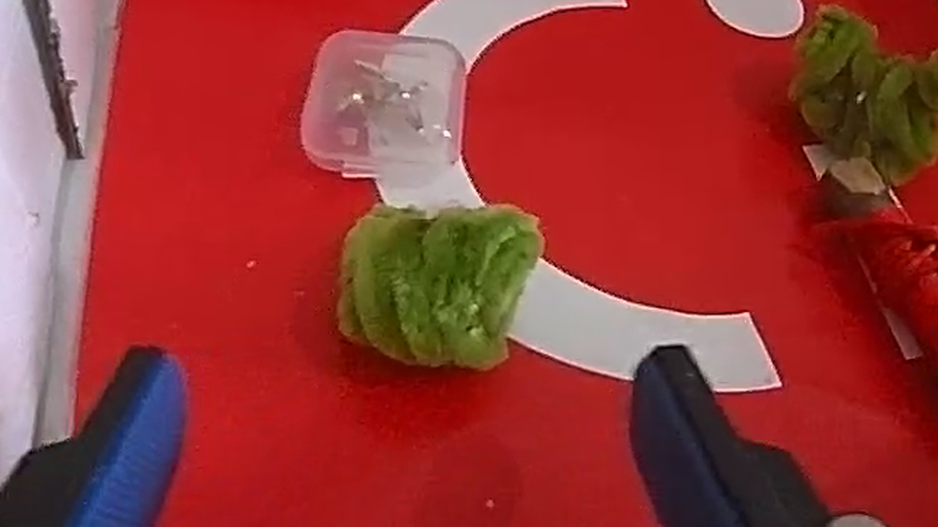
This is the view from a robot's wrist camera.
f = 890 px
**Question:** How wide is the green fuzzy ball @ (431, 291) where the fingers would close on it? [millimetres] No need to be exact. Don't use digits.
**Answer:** thirty-two millimetres

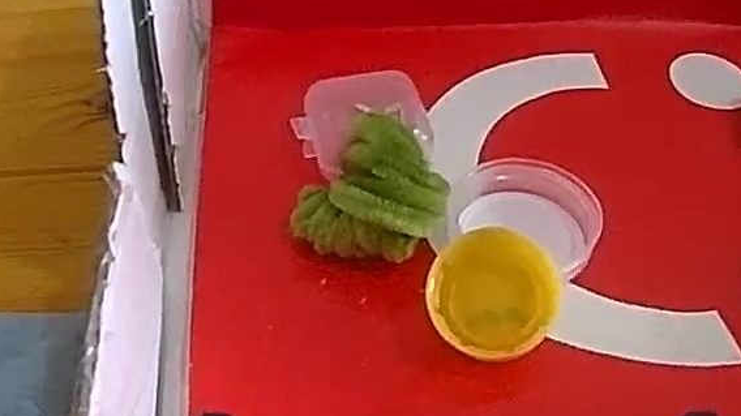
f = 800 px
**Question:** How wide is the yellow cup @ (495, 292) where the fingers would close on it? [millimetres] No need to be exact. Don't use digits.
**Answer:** thirty millimetres

